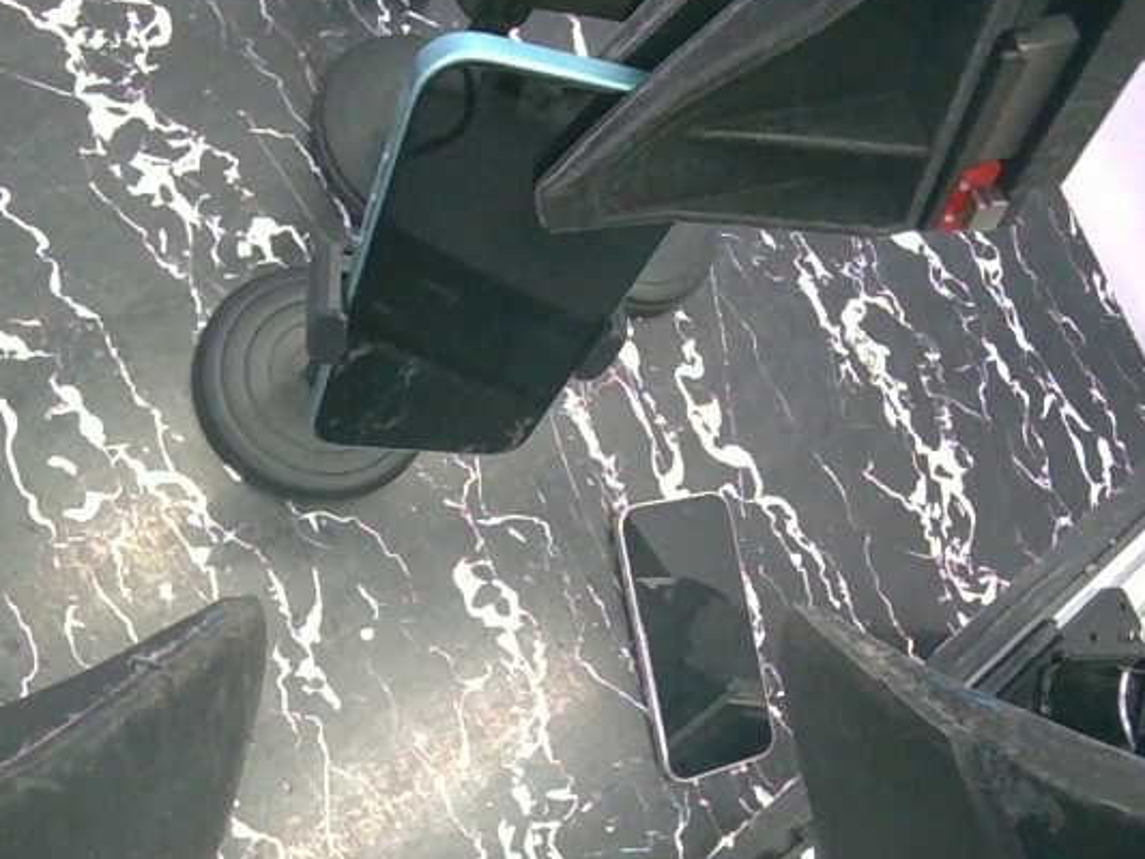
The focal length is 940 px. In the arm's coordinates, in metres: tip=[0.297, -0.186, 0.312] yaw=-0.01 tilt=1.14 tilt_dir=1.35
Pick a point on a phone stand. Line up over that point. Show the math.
Phone stand: pixel (370, 74)
Spot straight below the gripper: (246, 680)
Error right in the image ≈ 0.036 m
Error up in the image ≈ 0.301 m
Image right, in the arm's axes = (cos(yaw), sin(yaw)) = (cos(-0.01), sin(-0.01)) = (1.000, -0.010)
Image up, in the arm's axes = (-sin(yaw), cos(yaw)) = (0.010, 1.000)
Move = error right × image right + error up × image up = 0.036 × (1.000, -0.010) + 0.301 × (0.010, 1.000) = (0.039, 0.301) m
Target = tip + move = (0.297, -0.186) + (0.039, 0.301) = (0.336, 0.115) m
Length of the move = √(0.039² + 0.301²) = 0.304 m
Lined up to begin with (within 0.02 m)? 0.304 ≥ 0.02, so no
